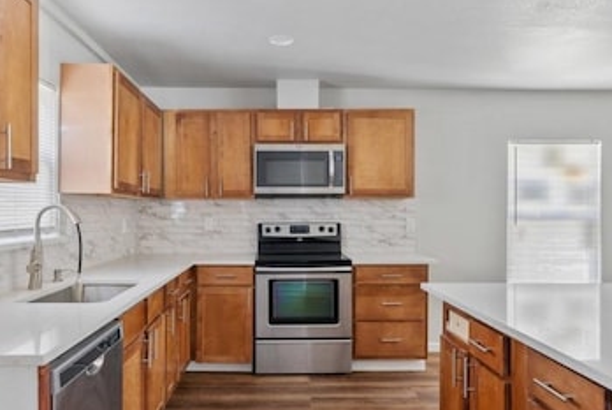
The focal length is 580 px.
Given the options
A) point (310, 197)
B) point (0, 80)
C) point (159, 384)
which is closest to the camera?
point (0, 80)

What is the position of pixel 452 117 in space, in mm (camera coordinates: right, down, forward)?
(1292, -771, 5215)

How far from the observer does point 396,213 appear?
16.7 feet

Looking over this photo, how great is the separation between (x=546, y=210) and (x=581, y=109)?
37.5 inches

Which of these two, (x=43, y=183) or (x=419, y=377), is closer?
(x=43, y=183)

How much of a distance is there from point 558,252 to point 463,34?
2484 mm

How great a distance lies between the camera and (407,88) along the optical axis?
5179 millimetres

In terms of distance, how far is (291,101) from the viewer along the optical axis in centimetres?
480

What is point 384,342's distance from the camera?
4.37m

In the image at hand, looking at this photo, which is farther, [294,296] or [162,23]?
[294,296]

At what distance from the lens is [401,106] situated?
5225 mm

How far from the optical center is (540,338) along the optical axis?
5.48 feet

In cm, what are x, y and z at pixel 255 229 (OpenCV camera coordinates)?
(-44, 22, 499)

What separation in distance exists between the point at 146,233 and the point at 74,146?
179cm

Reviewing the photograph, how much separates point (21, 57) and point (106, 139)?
3.86 ft

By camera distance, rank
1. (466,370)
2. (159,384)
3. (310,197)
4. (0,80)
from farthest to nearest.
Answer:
(310,197)
(159,384)
(466,370)
(0,80)

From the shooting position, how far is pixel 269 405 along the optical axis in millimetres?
3557

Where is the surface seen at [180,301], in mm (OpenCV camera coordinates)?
(-841, 647, 3780)

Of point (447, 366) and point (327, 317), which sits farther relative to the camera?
point (327, 317)

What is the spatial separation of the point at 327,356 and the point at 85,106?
8.01 feet

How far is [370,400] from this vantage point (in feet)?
12.1

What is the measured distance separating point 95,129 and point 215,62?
4.21ft

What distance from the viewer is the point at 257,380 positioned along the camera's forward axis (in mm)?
4096
